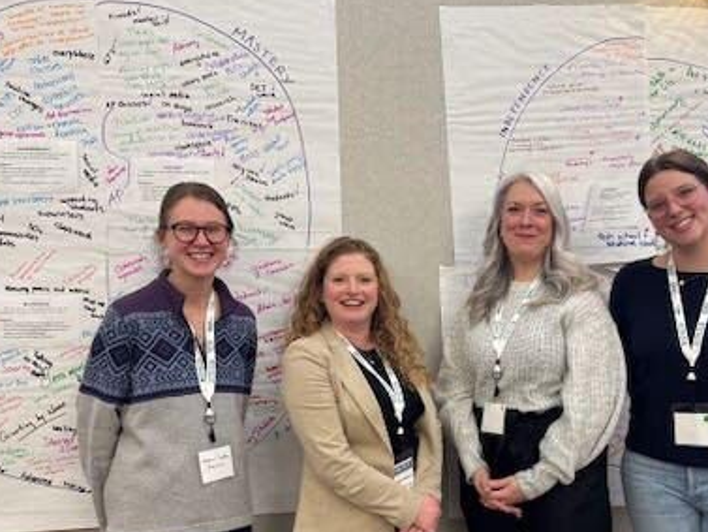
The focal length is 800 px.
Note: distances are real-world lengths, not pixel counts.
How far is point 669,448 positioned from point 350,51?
1274 millimetres

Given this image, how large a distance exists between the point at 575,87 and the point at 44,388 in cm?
160

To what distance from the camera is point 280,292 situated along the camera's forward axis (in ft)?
6.93

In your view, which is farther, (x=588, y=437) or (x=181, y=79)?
(x=181, y=79)

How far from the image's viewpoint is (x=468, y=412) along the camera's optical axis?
191 cm

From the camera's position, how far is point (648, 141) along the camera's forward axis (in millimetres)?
2219

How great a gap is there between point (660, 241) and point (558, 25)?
2.16 feet

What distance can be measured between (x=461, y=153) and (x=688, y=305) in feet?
2.41

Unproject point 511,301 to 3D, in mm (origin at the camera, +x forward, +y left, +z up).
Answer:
(1896, -380, -86)

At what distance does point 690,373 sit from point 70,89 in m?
1.62

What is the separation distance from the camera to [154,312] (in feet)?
5.82

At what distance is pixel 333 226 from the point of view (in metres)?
2.14

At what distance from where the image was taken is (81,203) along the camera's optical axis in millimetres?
2060

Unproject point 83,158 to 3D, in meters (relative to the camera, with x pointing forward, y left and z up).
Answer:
(2.07, 0.66, 0.26)

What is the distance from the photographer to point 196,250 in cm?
180

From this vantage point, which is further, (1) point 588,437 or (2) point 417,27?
(2) point 417,27

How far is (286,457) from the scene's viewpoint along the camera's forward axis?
2099 millimetres

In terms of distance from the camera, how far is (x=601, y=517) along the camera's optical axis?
1773 mm

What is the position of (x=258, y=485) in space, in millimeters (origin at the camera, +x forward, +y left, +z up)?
(2087, 251, -579)

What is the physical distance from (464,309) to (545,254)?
0.79 feet
